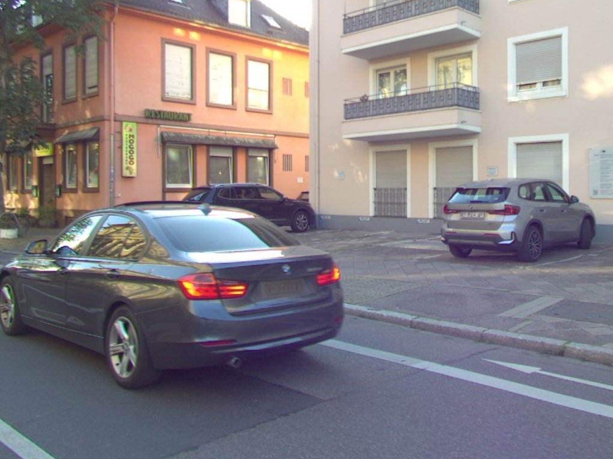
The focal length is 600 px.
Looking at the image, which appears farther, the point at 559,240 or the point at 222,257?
the point at 559,240

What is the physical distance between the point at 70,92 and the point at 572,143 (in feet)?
65.4

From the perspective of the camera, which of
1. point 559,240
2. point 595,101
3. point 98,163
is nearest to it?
point 559,240

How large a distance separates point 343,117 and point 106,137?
9.62 metres

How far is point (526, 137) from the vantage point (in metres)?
15.3

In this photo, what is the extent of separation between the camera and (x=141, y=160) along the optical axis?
79.4 feet

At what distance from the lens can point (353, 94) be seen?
20.0 meters

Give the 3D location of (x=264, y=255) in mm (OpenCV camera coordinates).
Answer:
(-307, 194, 4712)

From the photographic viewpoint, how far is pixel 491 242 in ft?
35.4

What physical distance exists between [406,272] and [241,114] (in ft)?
58.7

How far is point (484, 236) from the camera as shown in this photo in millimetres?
10898

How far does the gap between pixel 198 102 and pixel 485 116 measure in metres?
13.6

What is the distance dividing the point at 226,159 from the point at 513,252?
706 inches

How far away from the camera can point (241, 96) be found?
88.9 ft

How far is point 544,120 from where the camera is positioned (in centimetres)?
1486

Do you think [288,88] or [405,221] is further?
[288,88]

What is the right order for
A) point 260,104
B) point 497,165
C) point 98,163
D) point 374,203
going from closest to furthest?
1. point 497,165
2. point 374,203
3. point 98,163
4. point 260,104

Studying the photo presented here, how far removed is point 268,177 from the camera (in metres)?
28.3

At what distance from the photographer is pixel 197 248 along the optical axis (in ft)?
15.1

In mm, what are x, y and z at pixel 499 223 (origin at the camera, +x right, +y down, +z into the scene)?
(3582, -100, 10804)

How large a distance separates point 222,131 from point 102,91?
5150 millimetres

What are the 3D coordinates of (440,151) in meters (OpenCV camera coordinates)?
(4.02, -2.27, 17.52)

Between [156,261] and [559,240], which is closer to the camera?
[156,261]
